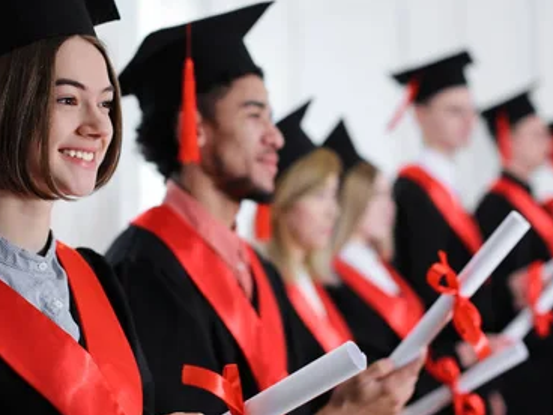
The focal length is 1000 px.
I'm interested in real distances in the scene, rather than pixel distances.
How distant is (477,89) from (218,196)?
12.5ft

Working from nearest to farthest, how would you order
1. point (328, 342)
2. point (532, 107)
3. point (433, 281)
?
1. point (433, 281)
2. point (328, 342)
3. point (532, 107)

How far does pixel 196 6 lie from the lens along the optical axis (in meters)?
5.24

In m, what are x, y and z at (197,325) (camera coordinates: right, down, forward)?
(-0.16, 0.24, 2.03)

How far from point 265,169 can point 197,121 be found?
19cm

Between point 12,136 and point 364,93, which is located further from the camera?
point 364,93

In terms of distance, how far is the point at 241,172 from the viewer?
221 cm

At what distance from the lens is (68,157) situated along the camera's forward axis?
1510mm

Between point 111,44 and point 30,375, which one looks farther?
point 111,44

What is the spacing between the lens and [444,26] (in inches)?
228

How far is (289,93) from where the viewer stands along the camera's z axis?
6.03 meters

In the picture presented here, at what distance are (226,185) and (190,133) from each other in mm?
172

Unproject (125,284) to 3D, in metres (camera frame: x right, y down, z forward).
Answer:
(-0.31, 0.16, 2.03)

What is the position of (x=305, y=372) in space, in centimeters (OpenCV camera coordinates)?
(4, 21, 129)

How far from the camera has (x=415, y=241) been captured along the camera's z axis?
12.0 feet

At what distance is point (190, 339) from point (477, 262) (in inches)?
23.4

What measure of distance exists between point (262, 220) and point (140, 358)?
1030 millimetres

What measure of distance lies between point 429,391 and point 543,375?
4.89 feet

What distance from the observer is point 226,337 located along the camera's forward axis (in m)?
2.10

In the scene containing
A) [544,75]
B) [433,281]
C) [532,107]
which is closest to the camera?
[433,281]

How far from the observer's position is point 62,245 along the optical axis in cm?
167

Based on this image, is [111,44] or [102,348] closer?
[102,348]

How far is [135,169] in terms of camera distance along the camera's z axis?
3.95 meters
